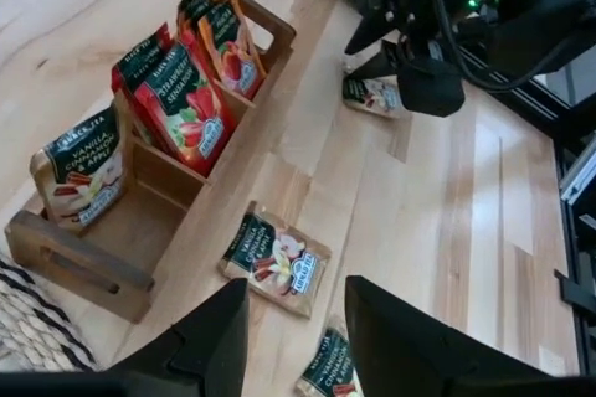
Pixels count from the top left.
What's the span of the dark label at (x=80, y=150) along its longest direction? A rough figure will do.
38 mm
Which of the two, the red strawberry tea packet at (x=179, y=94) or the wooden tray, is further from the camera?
The red strawberry tea packet
